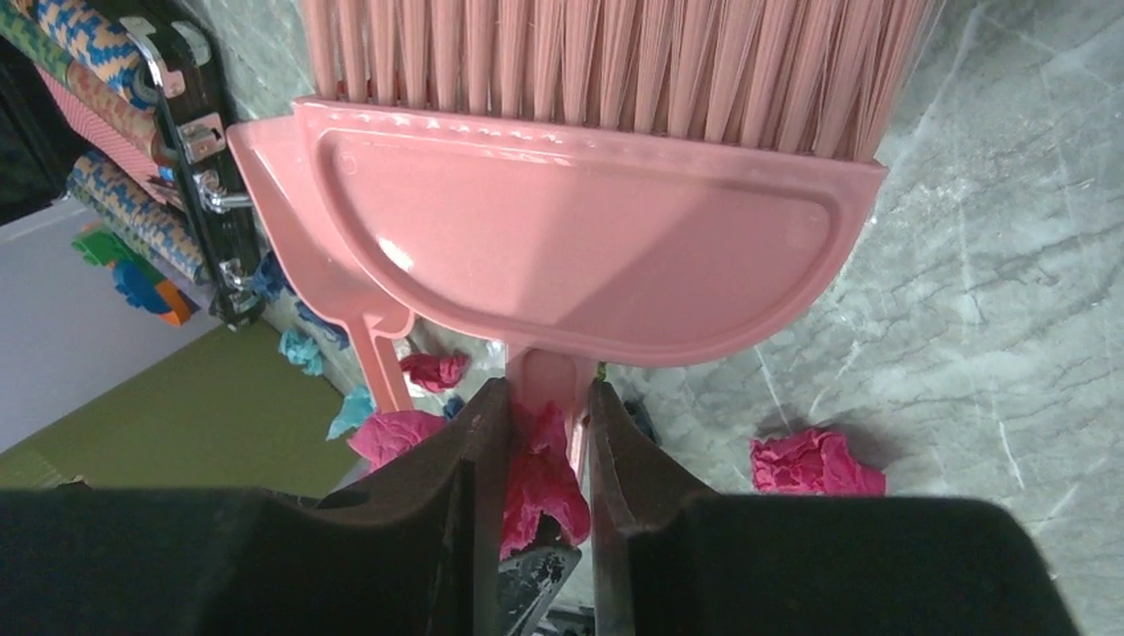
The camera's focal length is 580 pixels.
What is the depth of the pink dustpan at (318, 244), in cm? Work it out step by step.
True size ≈ 18.5 cm
Opposite edges: (245, 126), (406, 387)
Size in the image = √((406 - 245)² + (387 - 126)²) = 307 px
Distance = focal length × true size / size in the image = 580 × 18.5 / 307 = 35.0 cm
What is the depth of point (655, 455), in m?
0.093
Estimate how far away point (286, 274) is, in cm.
37.8
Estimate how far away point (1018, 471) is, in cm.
19.3
